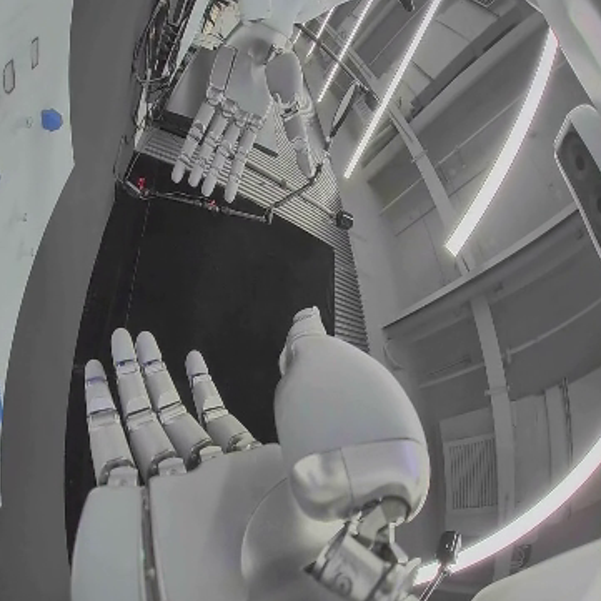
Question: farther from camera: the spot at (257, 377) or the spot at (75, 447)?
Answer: spot at (257, 377)

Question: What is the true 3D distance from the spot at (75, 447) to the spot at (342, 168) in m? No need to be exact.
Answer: 3.2

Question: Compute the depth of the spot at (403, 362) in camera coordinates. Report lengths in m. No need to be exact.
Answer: 2.2

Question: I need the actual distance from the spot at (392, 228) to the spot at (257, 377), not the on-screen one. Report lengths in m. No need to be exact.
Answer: 2.8

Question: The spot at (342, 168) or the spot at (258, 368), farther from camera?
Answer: spot at (342, 168)

